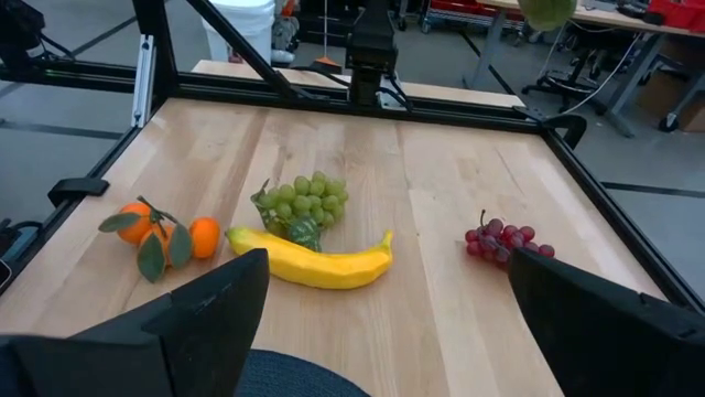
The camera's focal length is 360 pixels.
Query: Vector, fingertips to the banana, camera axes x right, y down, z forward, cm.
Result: (-5.1, 5.3, 25.5)
